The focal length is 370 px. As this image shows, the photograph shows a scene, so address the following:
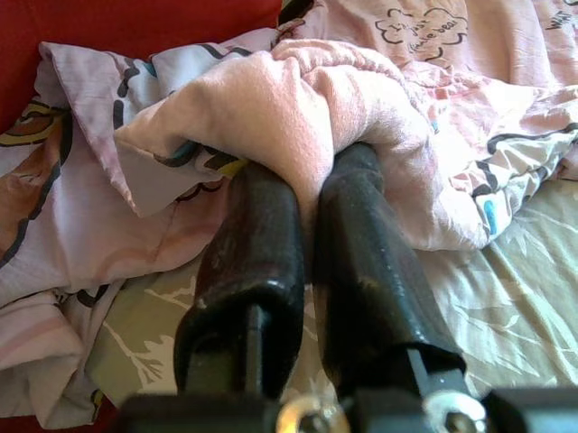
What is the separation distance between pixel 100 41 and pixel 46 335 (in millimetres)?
283

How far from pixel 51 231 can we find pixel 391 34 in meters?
0.51

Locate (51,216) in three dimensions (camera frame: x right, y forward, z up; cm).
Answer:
(-20.2, 30.9, -0.3)

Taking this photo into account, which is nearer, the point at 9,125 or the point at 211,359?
the point at 211,359

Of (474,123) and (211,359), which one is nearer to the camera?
(211,359)

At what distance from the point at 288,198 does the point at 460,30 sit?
610mm

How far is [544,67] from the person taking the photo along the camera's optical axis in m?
0.48

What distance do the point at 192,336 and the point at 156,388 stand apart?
0.28 metres

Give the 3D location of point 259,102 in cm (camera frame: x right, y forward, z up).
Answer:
(-0.5, 6.9, 2.2)

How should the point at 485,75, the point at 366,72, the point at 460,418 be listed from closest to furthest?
the point at 460,418 < the point at 366,72 < the point at 485,75

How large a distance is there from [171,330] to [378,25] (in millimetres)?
510

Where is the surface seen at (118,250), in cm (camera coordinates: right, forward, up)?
(-14.8, 31.8, -3.2)

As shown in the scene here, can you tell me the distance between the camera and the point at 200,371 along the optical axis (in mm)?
69

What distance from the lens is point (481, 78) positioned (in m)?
0.43

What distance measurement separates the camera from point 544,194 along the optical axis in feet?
1.32

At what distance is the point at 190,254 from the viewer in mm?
329

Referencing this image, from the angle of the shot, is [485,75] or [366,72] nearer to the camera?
[366,72]

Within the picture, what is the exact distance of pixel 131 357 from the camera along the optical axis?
12.61 inches

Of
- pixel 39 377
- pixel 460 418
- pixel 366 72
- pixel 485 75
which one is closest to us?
pixel 460 418

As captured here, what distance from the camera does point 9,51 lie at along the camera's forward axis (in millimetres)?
309

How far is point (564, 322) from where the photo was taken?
33.1 cm

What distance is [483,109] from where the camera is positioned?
39.9 cm
